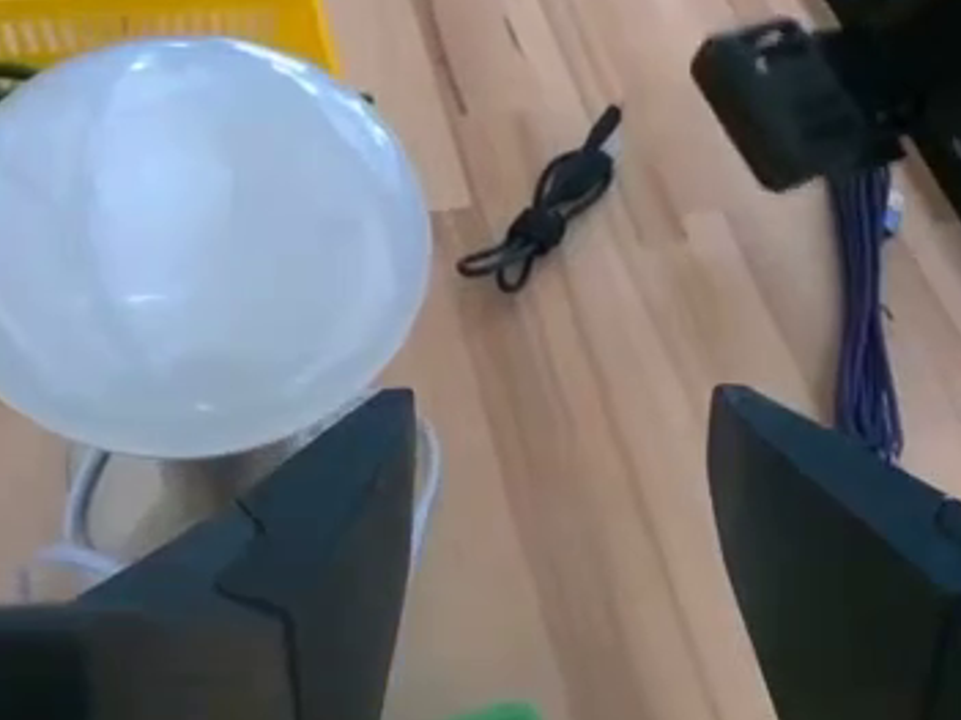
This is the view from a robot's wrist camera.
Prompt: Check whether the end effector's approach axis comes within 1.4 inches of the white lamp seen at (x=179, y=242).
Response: Nope.

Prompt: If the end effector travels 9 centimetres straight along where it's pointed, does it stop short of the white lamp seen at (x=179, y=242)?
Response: Nope.

